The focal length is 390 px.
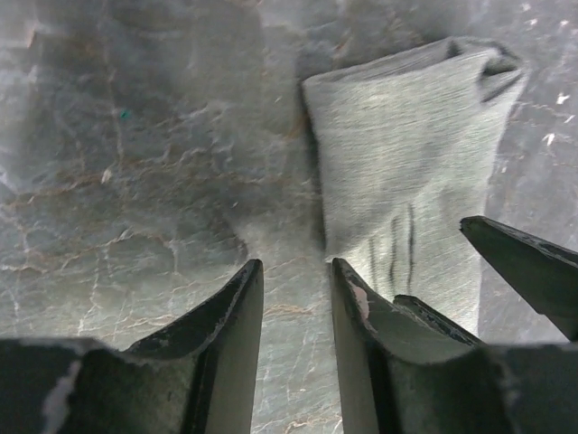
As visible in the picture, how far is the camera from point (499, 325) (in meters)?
0.338

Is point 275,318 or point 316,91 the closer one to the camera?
point 316,91

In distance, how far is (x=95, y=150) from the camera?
0.108 meters

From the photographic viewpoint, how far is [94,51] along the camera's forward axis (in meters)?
0.098

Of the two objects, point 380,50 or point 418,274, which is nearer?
point 380,50

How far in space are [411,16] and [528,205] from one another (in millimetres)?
178

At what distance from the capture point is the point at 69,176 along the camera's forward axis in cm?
10.8

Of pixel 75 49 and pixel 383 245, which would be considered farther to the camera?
pixel 383 245

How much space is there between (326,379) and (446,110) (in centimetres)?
16.7

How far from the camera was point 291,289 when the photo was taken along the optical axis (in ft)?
0.575

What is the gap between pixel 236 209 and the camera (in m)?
0.141

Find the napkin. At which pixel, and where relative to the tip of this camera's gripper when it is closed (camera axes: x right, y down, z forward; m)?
(404,172), offset (0.038, -0.035, -0.014)

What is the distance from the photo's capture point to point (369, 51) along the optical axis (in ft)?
0.453

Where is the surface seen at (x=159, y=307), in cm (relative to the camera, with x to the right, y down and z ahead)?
(-4.7, 3.3, 14.4)

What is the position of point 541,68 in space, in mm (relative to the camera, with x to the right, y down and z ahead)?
(129, -76, 194)

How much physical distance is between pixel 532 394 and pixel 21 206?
4.70 inches

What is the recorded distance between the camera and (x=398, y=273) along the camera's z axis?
17.7 cm

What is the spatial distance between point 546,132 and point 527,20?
0.264 ft
